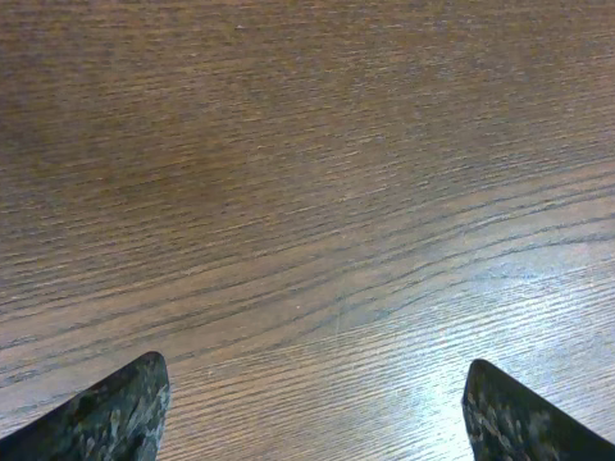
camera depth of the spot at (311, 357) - 15.4 cm
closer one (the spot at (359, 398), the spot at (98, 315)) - the spot at (98, 315)
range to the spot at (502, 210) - 16.7 cm
